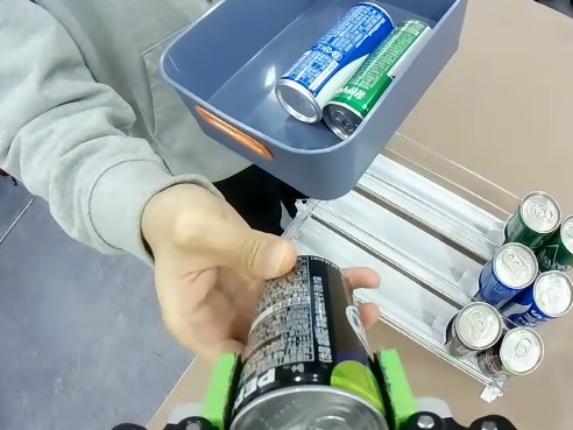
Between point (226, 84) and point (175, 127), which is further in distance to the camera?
point (175, 127)

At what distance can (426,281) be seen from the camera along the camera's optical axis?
546 millimetres

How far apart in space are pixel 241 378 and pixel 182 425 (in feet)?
0.096

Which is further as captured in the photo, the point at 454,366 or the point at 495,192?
the point at 495,192

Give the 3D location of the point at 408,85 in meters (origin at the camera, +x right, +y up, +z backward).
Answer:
(0.101, 0.110, -0.331)

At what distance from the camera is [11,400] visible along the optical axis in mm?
1561

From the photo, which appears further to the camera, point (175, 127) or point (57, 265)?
point (57, 265)

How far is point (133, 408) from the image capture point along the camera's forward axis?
4.756 ft

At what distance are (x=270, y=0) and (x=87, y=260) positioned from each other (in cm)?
169.3

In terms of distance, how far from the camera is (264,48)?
0.427m

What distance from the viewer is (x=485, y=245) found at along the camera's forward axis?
54.6cm

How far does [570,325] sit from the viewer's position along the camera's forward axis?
476 mm

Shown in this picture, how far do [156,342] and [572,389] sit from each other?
4.772ft

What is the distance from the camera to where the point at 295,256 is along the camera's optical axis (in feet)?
0.642

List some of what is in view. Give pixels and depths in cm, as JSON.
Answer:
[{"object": "black can", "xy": [299, 337], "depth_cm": 12.7}, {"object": "blue can", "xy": [338, 57], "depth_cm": 34.8}, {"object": "green can", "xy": [379, 76], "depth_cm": 33.5}, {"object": "blue bin", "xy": [228, 90], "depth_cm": 41.0}]

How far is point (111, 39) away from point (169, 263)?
1.072 feet

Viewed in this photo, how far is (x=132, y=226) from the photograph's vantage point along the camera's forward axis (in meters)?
0.254

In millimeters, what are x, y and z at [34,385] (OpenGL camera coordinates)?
(-1173, -753, -1568)
